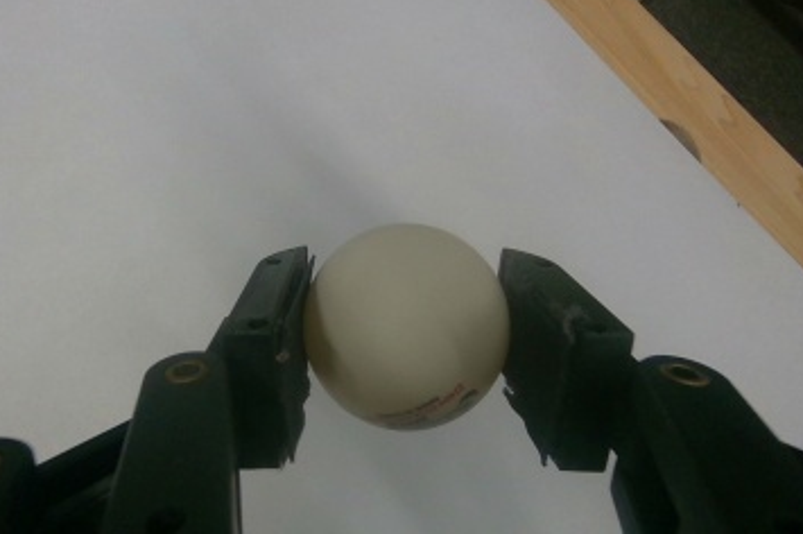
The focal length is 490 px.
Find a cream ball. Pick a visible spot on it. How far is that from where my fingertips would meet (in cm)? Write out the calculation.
Where the fingertips would meet: pixel (393, 290), depth ≈ 11.2 cm
Cream ball: pixel (403, 326), depth ≈ 7.2 cm
Ahead = object depth - fingertip depth = 7.2 - 11.2 = -4.0 cm
Right of the fingertips ≈ -0.2 cm
Down from the fingertips ≈ 0.3 cm
Distance = sqrt(ahead^2 + right^2 + down^2) = sqrt((-4.0)^2 + (-0.2)^2 + 0.3^2) = 4.0 cm
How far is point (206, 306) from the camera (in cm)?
22.0
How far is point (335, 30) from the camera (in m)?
0.277
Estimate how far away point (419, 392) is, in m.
0.071
